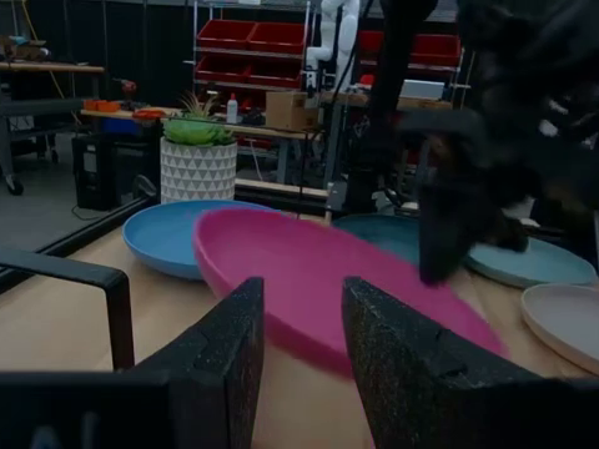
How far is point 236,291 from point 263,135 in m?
2.842

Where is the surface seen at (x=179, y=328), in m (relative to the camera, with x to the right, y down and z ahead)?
(-0.115, 0.099, 0.377)

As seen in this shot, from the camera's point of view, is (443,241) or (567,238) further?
(567,238)

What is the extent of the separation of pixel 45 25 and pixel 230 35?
206.5cm

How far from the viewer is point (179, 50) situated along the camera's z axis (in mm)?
4089

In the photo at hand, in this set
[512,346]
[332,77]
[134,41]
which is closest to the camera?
[512,346]

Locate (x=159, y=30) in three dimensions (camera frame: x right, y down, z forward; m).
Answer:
(-1.442, -1.988, 4.047)

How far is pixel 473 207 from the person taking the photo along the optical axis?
309 mm

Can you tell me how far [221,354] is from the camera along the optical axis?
0.064m

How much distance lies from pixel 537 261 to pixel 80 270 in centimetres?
65.3

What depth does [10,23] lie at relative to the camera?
13.123ft

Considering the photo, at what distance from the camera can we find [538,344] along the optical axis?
0.431 m

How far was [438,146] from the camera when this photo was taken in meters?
0.285

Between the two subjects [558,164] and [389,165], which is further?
[389,165]

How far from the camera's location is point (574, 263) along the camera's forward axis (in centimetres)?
60.9

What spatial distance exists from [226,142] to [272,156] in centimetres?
292.9

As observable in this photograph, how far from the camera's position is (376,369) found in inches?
3.26
